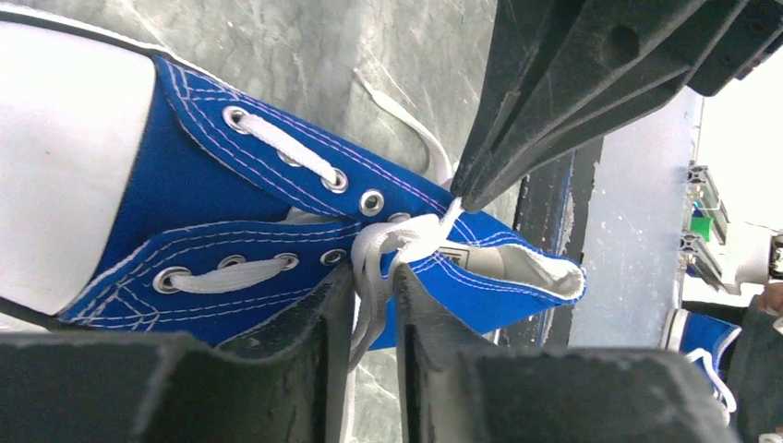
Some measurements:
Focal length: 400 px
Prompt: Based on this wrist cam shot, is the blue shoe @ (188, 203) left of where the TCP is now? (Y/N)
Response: Y

